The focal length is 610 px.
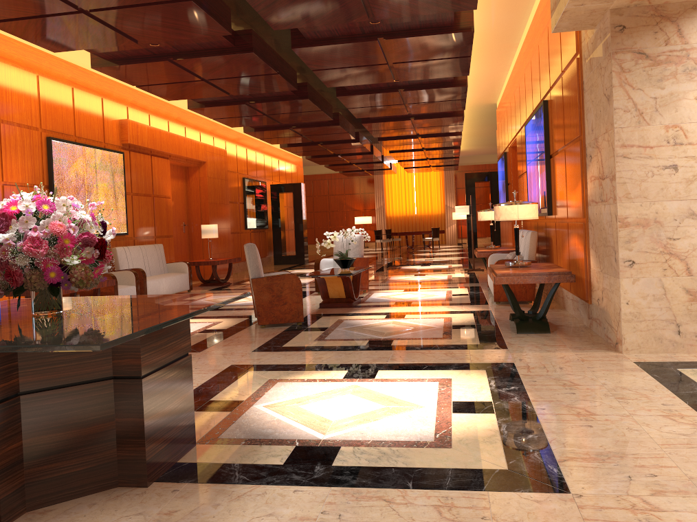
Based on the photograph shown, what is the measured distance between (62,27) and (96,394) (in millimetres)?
4891

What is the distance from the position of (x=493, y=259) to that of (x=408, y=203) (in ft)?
66.0

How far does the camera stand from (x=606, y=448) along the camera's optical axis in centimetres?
294

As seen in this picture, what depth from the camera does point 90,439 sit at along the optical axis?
2.69m

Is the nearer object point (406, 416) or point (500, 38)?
point (406, 416)

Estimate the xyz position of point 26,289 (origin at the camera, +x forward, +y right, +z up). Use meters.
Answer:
(2.90, -1.53, -0.13)

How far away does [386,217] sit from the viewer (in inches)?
1168

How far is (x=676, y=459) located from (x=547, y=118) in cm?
558

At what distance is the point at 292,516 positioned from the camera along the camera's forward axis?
2.41 metres

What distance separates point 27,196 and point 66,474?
129 cm

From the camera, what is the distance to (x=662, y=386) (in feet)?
12.9

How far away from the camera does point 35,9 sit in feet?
18.4

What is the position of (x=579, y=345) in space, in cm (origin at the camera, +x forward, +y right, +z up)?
(528, 199, -72)

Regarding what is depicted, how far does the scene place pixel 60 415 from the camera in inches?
103

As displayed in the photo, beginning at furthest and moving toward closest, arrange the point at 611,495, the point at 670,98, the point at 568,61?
the point at 568,61, the point at 670,98, the point at 611,495

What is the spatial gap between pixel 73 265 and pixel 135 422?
90 centimetres

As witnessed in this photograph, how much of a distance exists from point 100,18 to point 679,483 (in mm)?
6080

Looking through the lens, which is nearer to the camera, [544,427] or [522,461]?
[522,461]

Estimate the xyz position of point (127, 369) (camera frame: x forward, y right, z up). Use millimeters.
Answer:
(2723, -979, -482)

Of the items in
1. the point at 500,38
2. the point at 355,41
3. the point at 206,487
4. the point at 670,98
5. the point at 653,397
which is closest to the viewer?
the point at 206,487

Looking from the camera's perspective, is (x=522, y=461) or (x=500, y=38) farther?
(x=500, y=38)

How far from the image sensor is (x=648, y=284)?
481cm

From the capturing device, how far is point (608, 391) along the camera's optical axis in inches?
153
